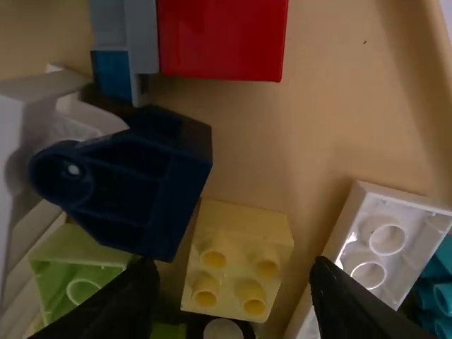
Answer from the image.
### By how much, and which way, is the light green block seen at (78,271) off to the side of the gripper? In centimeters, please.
4.9 centimeters to the left

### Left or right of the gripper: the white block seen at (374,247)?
right

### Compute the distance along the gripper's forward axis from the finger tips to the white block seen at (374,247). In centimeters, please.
~0.7 centimeters

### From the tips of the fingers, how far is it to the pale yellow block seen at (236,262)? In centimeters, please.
~0.7 centimeters

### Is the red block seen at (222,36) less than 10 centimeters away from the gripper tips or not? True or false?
true

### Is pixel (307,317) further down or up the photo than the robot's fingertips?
down

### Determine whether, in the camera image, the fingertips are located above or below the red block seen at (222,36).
below

